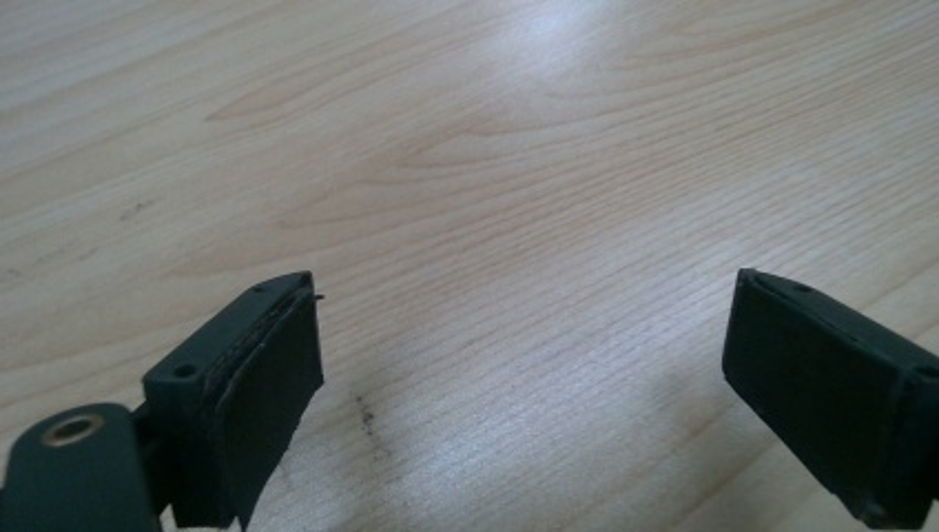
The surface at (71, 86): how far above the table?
0 centimeters.

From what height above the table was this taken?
11 centimeters.

